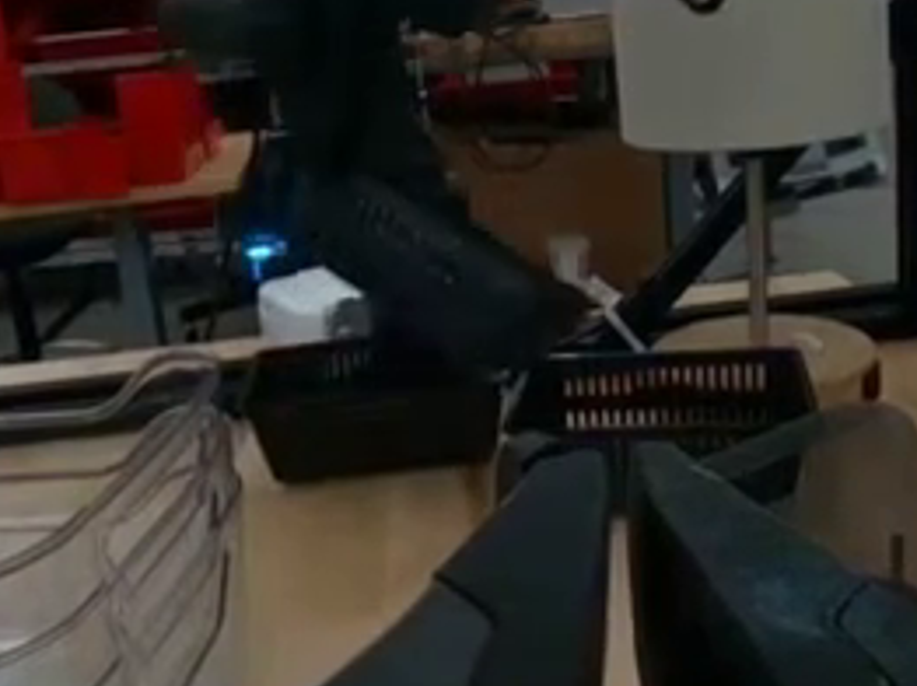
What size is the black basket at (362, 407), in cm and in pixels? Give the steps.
Actual size ≈ 14.2 cm
Opposite edges: (250, 419), (494, 393)
Size in the image = sqrt((494 - 250)^2 + (419 - 393)^2) = 245 px
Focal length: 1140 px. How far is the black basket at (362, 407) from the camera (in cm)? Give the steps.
Depth = focal length * actual size / size in the image = 1140 * 14.2 / 245 = 66.1 cm
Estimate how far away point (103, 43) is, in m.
3.349
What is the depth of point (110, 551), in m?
0.324
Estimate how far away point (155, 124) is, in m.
2.228
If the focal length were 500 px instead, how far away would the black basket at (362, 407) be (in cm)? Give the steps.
Depth = focal length * actual size / size in the image = 500 * 14.2 / 245 = 29.0 cm
